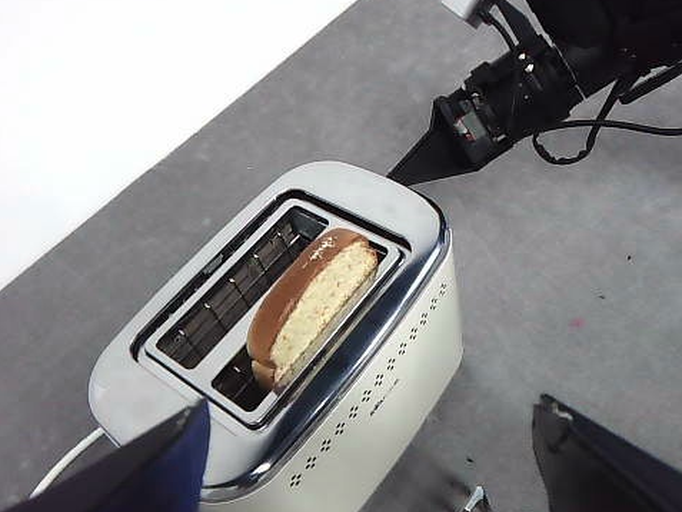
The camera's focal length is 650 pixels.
the bread actual length (centimeters): 10.5
lens-to-bread distance (centimeters): 39.3
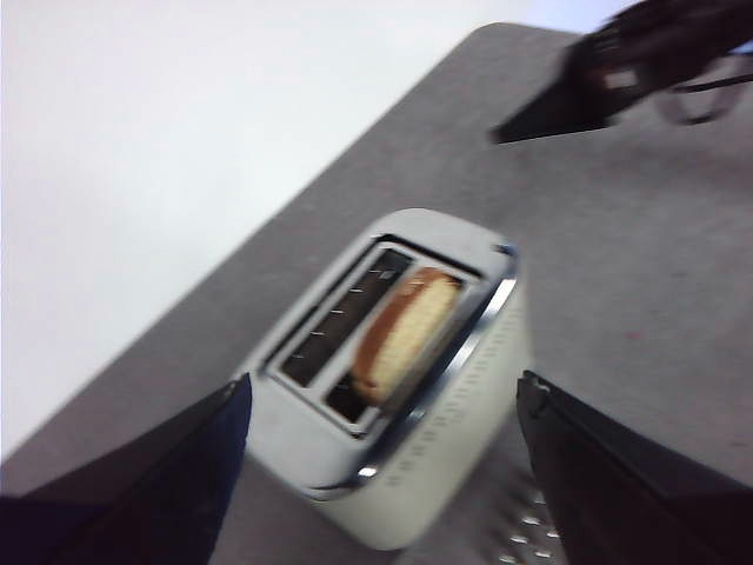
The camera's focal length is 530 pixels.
lens-to-bread distance (centimeters): 38.5
